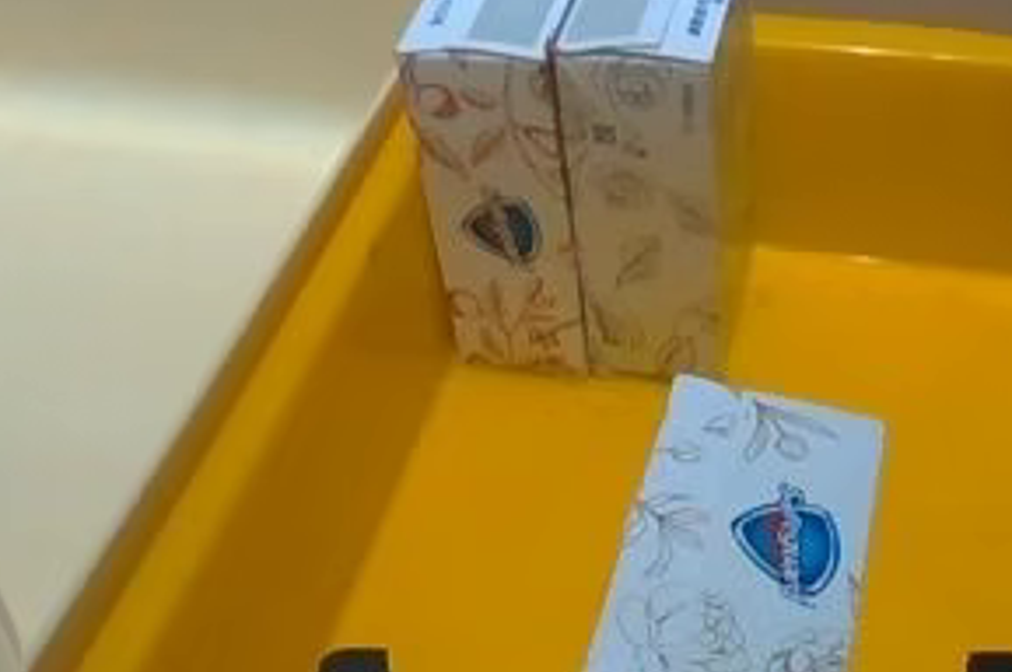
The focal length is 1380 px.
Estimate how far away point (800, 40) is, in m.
0.36
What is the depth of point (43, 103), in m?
0.46
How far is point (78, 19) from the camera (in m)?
0.44
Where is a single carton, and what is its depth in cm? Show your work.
Position in the image: (737, 593)
Edges: (609, 587), (857, 631)
Span in pixels = √((857 - 609)² + (631 - 587)²) = 252 px
Real span ≈ 3.5 cm
Distance from the camera = focal length × real span / span in pixels = 1380 × 3.5 / 252 = 19.2 cm
